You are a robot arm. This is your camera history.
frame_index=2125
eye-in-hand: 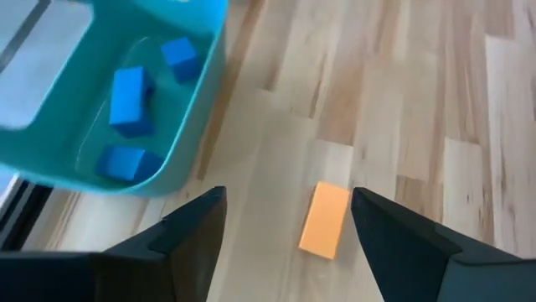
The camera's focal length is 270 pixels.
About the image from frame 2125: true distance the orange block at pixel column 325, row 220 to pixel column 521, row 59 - 28.9 cm
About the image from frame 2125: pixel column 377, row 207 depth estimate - 8.7 cm
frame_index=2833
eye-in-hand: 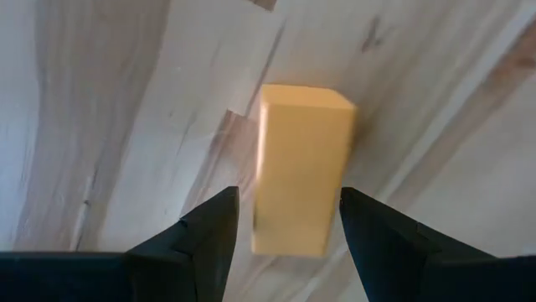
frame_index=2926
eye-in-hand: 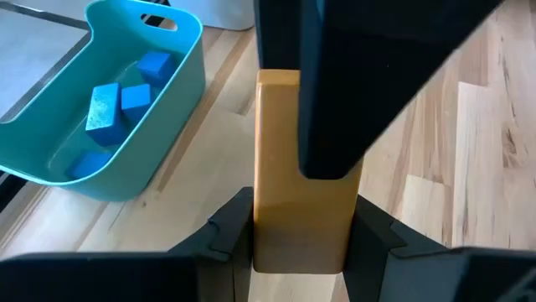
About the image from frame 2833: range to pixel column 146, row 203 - 12.6 cm
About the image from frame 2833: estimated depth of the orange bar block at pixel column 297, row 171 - 9.1 cm
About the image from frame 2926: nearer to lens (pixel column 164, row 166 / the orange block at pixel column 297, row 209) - The orange block at pixel column 297, row 209
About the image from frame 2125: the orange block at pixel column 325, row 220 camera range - 22.8 cm
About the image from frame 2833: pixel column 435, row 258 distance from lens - 5.8 cm
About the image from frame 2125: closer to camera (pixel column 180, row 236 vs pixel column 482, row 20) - Pixel column 180, row 236
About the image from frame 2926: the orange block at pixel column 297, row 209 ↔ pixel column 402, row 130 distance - 24.9 cm
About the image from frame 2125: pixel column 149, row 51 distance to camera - 30.5 cm
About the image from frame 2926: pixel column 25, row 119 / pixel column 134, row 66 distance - 13.1 cm
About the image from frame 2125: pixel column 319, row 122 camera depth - 27.6 cm
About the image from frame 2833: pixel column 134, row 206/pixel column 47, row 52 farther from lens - Pixel column 134, row 206
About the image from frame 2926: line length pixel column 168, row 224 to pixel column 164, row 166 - 6.0 cm
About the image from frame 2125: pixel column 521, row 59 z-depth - 29.7 cm
